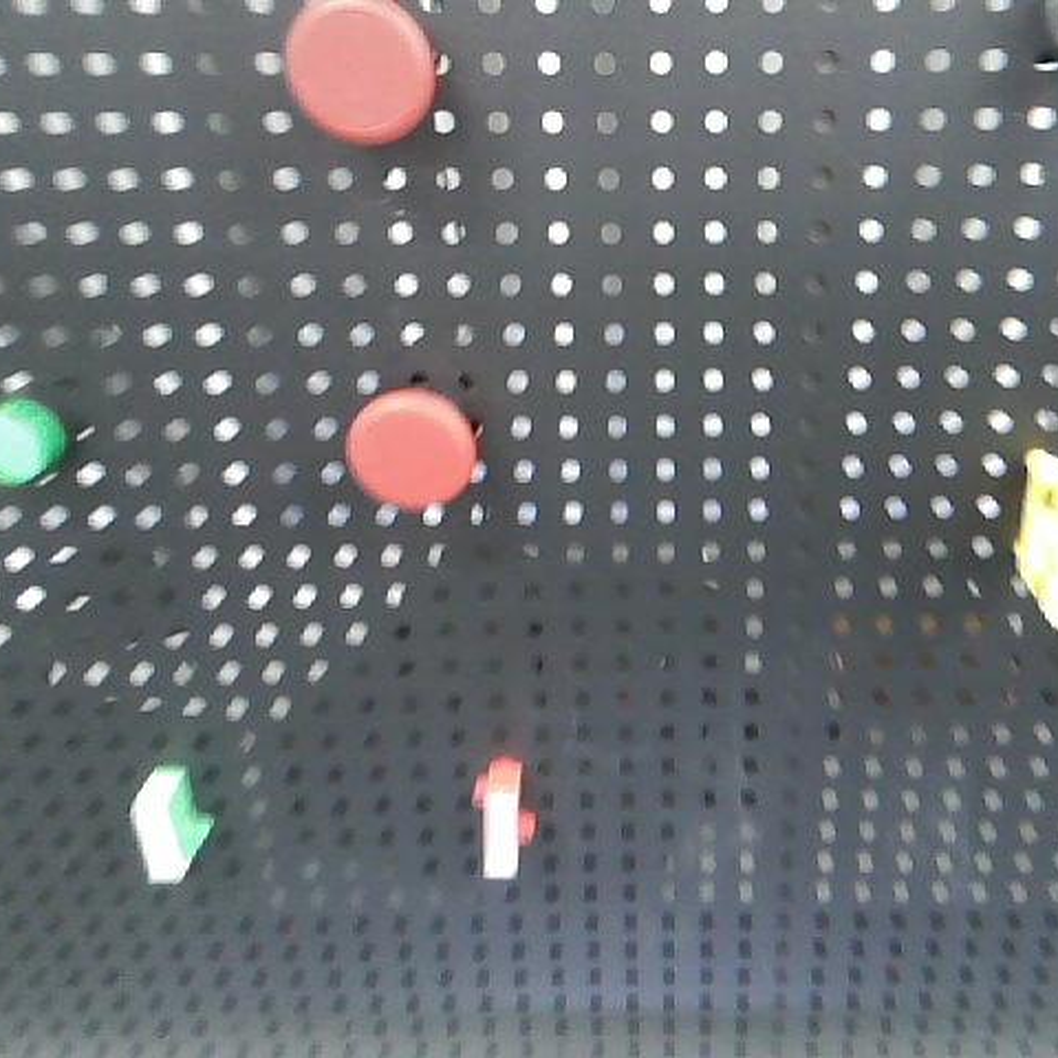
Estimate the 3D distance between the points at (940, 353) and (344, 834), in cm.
28.5
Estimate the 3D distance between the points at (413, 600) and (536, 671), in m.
0.050
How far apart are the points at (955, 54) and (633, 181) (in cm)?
9.6
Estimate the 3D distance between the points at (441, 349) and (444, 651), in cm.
11.1
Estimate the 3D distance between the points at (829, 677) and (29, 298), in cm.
28.5
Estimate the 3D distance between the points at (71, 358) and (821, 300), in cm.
23.1
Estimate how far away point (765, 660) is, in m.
0.387
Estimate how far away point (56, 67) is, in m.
0.298
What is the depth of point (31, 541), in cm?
36.1
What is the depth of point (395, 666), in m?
0.383
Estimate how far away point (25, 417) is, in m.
0.337
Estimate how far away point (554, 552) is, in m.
0.367
